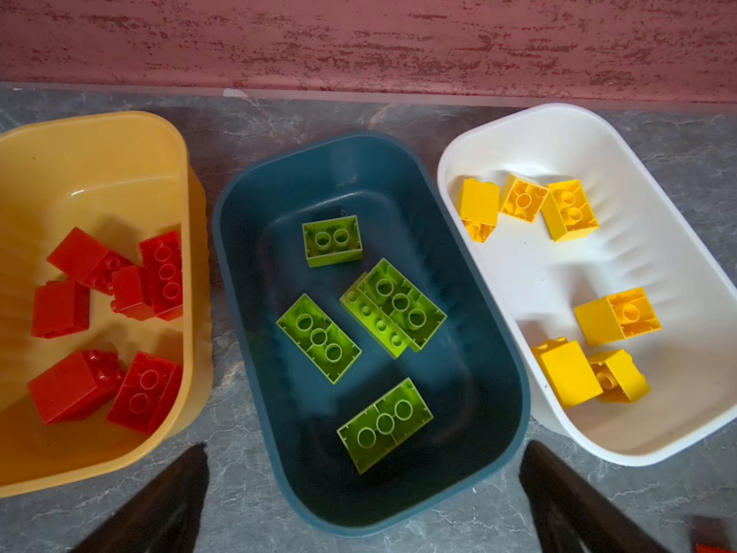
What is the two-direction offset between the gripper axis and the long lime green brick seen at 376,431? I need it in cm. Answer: Right: 1.0cm, down: 10.7cm.
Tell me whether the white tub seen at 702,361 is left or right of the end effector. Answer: Right.
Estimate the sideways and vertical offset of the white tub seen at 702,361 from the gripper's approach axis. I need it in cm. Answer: Right: 25.7cm, down: 7.1cm.
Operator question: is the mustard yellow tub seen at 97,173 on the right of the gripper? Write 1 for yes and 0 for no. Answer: 0
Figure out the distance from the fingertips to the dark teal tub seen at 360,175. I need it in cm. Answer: 23.8cm.
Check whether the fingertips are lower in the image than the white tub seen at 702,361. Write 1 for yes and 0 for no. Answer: 1.
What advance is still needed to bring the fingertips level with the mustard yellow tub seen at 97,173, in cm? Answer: 24.1cm.
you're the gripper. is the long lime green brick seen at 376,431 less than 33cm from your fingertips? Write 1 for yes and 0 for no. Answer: 1
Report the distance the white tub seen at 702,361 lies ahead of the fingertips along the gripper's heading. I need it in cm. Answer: 12.4cm.
